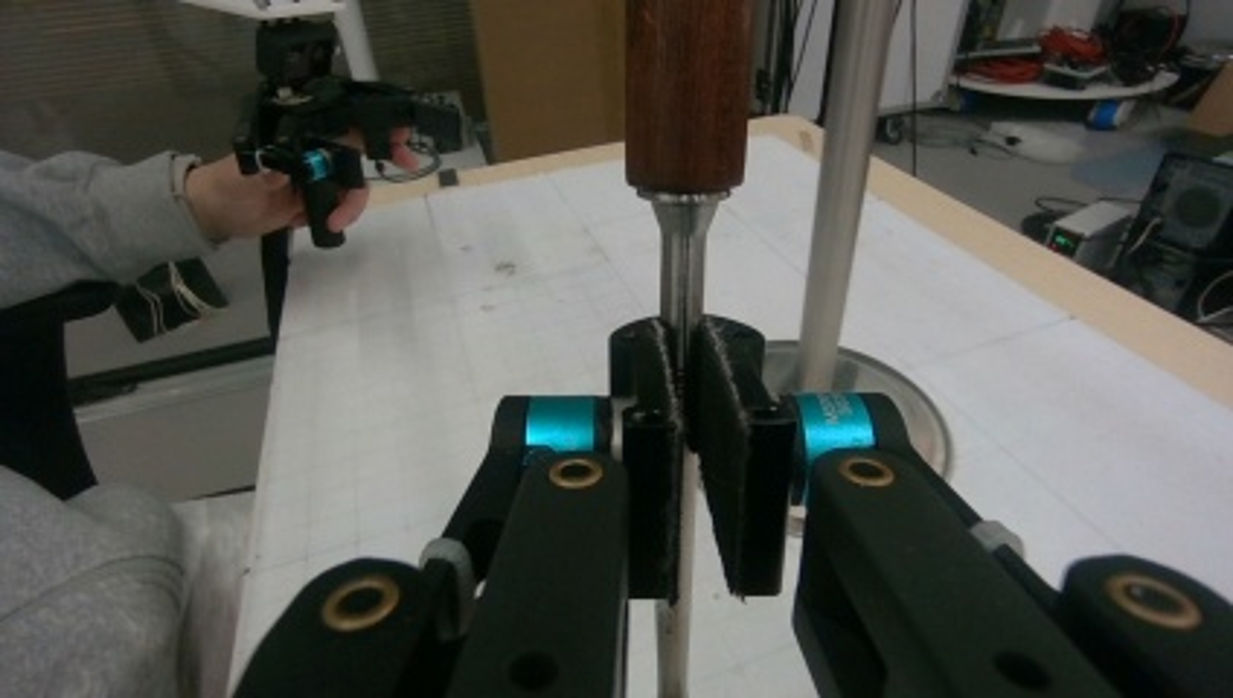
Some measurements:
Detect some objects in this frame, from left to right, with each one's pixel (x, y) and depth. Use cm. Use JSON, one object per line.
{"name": "cardboard box", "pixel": [553, 71], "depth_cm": 191.1}
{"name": "black speaker", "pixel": [1179, 242], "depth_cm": 133.2}

